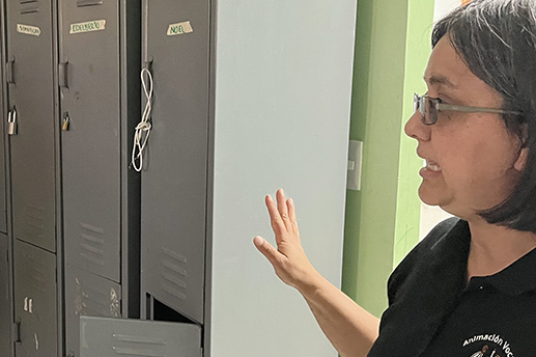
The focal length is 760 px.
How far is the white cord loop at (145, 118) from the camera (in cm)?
213.7
